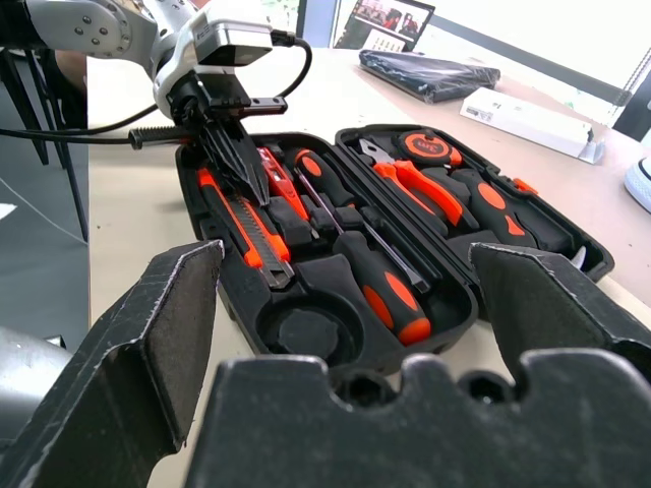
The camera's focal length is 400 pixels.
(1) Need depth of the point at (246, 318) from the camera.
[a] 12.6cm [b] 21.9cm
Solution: [b] 21.9cm
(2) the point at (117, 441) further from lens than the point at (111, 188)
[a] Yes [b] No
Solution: [b] No
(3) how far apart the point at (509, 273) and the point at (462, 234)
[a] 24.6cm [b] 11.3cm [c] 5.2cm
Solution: [a] 24.6cm
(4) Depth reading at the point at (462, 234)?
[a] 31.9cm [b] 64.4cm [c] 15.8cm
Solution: [a] 31.9cm
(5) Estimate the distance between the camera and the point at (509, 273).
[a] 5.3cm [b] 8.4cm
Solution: [b] 8.4cm
